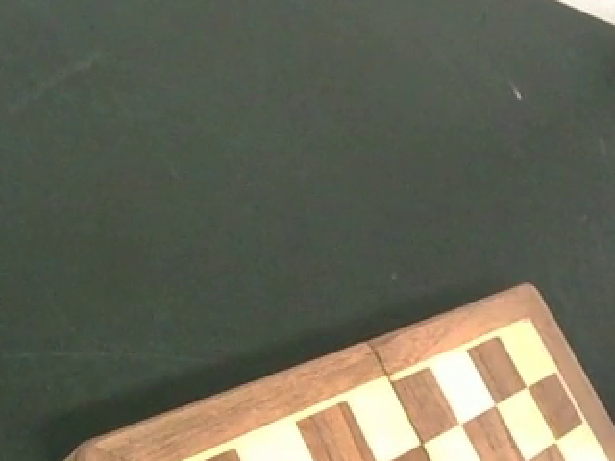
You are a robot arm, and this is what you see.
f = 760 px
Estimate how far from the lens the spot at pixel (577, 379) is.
41.3 centimetres
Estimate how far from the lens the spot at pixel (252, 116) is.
41.6 centimetres
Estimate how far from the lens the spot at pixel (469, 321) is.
38.6 centimetres
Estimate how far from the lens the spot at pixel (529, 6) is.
70.4 centimetres
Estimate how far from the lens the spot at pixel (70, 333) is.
29.1 centimetres
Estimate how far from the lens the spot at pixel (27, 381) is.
27.2 centimetres
